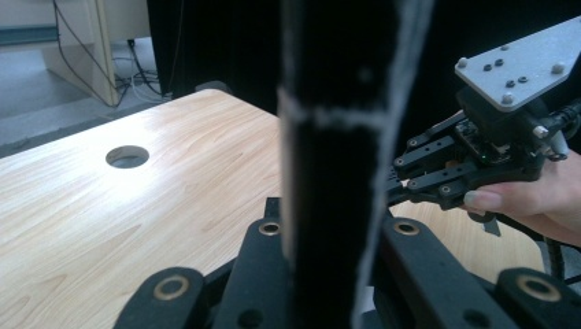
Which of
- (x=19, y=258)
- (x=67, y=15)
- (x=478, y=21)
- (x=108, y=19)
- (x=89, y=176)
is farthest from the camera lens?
(x=108, y=19)

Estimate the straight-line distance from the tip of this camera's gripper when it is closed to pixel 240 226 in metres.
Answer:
0.233

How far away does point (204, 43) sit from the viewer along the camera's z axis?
1422 millimetres

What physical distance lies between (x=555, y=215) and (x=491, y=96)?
11.0cm

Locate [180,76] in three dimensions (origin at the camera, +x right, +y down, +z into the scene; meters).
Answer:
(-0.530, -0.422, 1.415)

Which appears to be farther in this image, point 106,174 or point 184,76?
point 184,76

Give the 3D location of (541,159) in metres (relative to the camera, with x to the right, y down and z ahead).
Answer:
(0.167, -0.003, 0.196)

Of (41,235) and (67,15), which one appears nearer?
(41,235)

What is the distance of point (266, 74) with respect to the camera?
57.86 inches

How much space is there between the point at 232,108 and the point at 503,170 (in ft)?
1.420

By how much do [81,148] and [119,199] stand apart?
111mm

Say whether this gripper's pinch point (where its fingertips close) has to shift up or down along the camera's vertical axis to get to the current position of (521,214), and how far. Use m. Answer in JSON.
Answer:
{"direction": "down", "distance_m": 0.027}

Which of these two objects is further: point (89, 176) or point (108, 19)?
point (108, 19)

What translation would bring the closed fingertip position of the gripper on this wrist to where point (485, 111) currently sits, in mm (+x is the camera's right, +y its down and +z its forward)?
(116, -42, 77)

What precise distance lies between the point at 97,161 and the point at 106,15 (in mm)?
1304

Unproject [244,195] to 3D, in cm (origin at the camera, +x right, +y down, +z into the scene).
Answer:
(-5.8, 3.8, 36.9)

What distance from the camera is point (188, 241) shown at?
29.9cm

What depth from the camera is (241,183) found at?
38.6cm

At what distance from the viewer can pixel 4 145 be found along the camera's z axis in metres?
1.158

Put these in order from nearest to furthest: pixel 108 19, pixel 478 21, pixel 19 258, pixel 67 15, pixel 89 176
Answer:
pixel 19 258
pixel 89 176
pixel 478 21
pixel 67 15
pixel 108 19

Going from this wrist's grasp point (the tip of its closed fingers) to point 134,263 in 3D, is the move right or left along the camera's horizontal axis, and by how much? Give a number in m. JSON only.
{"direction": "left", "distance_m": 0.152}

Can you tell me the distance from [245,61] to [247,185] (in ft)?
4.129

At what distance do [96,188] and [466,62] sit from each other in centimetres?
37.2

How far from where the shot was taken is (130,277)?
10.18 inches

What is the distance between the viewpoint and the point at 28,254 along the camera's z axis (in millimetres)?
257

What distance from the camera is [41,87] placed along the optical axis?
153.3 centimetres

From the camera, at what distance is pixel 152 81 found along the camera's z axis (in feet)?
5.742
